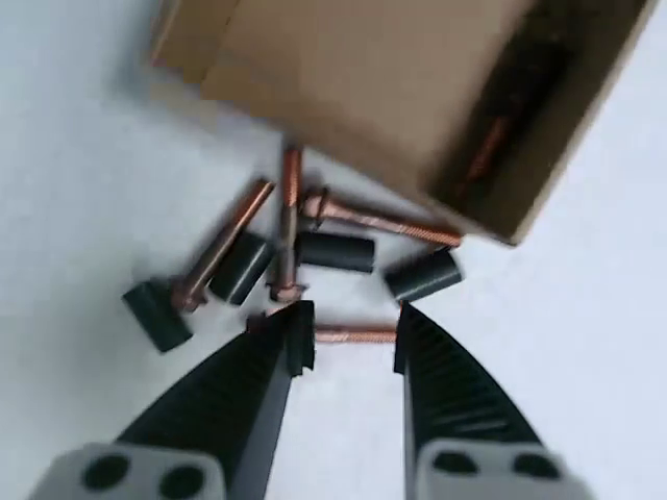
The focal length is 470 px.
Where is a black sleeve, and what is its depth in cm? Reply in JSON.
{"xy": [421, 276], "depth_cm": 21.1}
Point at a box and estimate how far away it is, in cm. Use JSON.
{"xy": [344, 72], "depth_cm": 21.4}
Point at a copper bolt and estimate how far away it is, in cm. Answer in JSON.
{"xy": [488, 147], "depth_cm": 21.1}
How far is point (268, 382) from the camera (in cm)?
10.3
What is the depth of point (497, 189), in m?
0.202
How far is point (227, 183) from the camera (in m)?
0.225
